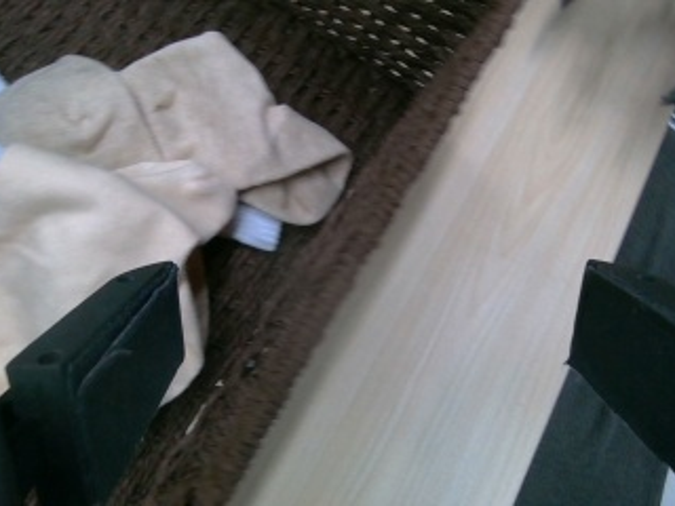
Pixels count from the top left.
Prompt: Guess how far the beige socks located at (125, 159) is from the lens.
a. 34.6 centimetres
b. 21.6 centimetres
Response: b

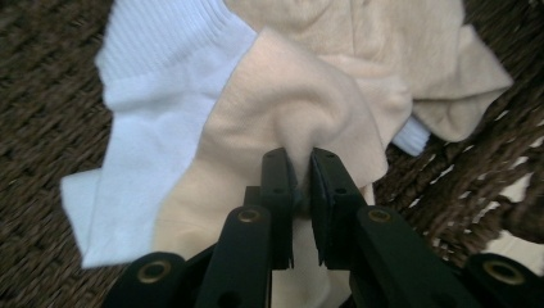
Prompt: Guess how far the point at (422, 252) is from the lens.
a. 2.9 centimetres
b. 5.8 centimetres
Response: b

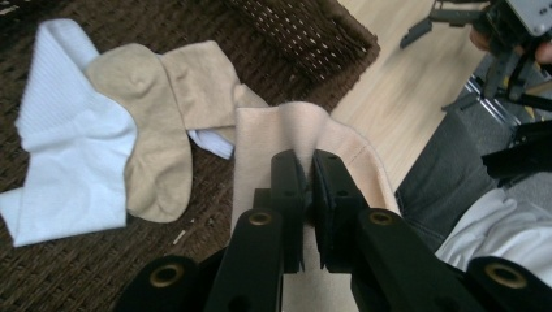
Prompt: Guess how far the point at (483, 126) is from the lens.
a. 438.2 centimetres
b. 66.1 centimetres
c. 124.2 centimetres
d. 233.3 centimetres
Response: c

